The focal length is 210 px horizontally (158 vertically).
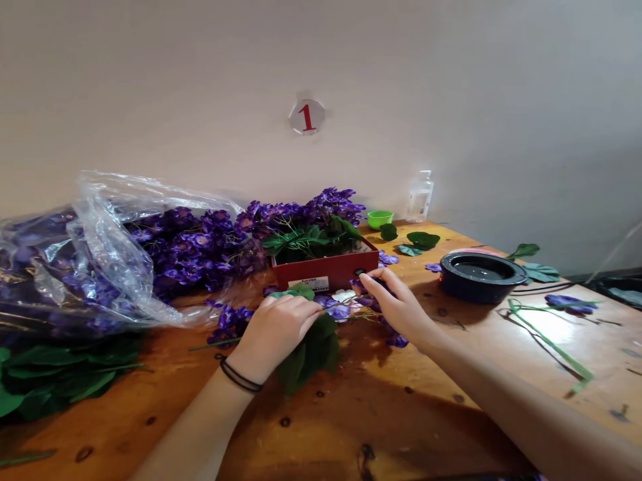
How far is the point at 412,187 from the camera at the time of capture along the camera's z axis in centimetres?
75.0

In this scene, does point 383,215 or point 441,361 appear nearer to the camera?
point 441,361

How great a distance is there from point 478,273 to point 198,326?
0.536 metres

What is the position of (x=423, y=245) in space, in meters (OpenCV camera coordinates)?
(0.275, 0.020, 0.623)

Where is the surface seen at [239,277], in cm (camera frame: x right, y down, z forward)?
(-19.7, 12.1, 48.5)

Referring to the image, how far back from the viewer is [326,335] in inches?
11.47

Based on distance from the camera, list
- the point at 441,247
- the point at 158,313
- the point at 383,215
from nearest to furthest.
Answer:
1. the point at 158,313
2. the point at 441,247
3. the point at 383,215

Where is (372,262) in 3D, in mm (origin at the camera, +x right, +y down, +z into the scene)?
(97, 56, 427)

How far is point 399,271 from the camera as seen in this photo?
0.525 m

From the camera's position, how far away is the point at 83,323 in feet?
0.918

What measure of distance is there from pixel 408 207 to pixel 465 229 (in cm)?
34.0

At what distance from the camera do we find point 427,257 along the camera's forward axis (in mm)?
576

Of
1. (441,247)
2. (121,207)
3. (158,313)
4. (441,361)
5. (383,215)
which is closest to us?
(441,361)

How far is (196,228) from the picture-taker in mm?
555

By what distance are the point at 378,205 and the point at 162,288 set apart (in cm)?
73.5

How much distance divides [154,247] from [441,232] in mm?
847

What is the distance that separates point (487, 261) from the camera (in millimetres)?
433

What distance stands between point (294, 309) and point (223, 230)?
46.3cm

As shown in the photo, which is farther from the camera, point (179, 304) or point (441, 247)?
point (441, 247)

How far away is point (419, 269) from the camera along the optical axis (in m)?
0.528

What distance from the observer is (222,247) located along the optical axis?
0.572 metres

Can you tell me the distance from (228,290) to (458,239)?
0.648 metres
